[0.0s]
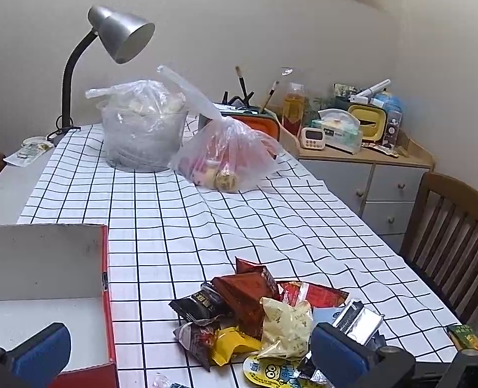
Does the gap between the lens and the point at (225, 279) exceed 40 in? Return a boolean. false
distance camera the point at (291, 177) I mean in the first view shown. 37.6 in
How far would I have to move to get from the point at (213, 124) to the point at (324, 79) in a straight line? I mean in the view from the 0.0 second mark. 28.9 in
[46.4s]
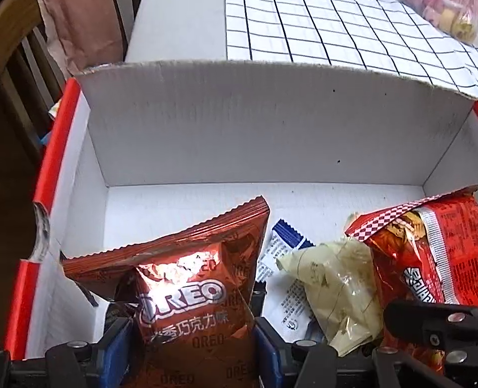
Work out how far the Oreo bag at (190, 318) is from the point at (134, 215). 6.6 in
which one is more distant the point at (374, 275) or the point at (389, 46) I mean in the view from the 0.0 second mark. the point at (389, 46)
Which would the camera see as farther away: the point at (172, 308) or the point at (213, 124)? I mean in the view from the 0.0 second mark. the point at (213, 124)
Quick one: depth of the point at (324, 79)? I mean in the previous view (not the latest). 53.1 in
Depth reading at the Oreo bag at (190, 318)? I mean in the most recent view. 4.4 in
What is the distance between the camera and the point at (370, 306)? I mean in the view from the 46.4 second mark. 7.1 in
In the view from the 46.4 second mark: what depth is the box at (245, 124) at 9.6 in
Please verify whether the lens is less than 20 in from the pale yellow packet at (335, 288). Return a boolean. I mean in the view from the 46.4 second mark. true
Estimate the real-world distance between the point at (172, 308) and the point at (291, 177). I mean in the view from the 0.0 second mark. 23.9 in
